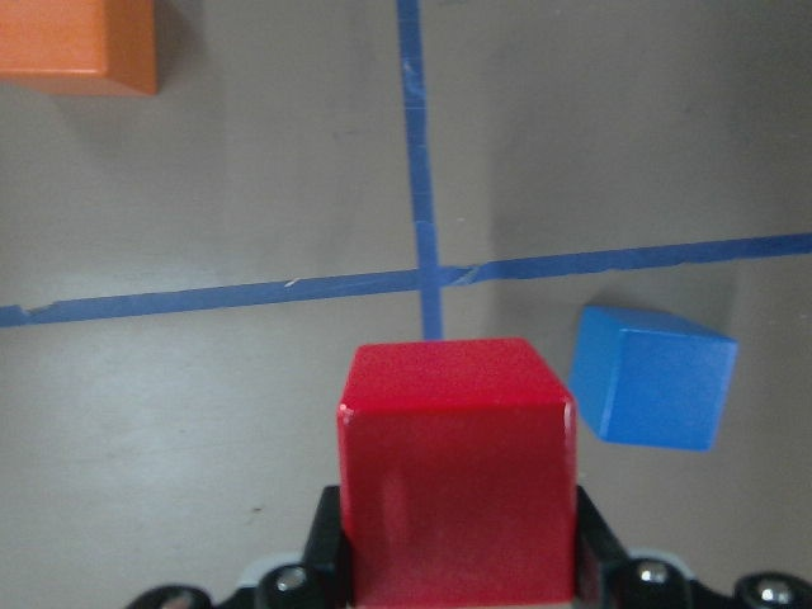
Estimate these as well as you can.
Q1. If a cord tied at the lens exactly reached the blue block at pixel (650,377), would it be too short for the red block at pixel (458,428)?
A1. no

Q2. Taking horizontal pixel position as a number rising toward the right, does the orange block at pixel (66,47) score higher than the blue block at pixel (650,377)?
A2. no

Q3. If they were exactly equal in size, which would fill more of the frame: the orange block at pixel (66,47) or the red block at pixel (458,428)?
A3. the red block

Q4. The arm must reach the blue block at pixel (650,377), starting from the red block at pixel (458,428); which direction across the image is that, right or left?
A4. right

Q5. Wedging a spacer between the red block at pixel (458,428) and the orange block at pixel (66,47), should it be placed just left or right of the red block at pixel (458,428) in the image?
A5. left

